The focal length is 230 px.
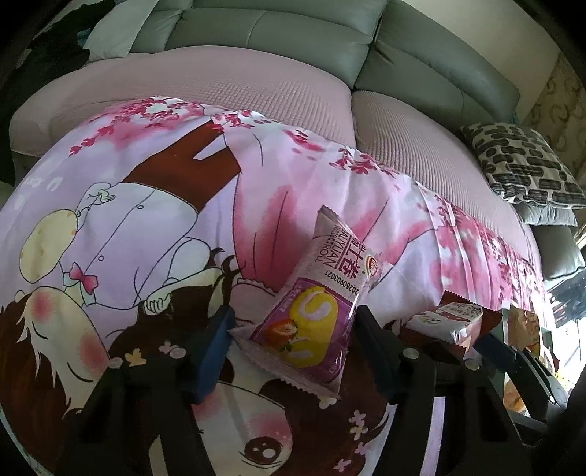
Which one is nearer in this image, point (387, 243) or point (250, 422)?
point (250, 422)

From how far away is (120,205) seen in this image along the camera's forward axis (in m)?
0.120

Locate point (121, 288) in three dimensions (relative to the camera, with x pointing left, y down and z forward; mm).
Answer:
(96, 20, 100)

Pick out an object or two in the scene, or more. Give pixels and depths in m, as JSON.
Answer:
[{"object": "sofa", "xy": [256, 91], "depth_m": 0.306}, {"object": "purple Swiss roll packet", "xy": [318, 311], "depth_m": 0.100}]

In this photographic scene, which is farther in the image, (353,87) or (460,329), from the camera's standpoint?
(353,87)

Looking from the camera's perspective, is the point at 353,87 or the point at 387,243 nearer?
the point at 387,243

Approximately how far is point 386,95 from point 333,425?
0.876 metres

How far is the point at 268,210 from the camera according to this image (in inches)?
6.08

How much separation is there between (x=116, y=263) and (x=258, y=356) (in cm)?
9.8

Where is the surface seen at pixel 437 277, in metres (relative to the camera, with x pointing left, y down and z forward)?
(-0.135, 0.023, 0.177)

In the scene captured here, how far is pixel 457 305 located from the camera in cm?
13.6

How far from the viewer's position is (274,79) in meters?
0.364

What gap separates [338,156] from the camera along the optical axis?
23.0cm

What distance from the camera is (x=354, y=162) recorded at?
234 mm

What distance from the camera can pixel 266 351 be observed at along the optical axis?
96 millimetres

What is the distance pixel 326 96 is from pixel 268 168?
0.359m

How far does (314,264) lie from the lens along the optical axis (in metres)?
0.114

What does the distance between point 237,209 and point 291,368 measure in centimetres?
10.4
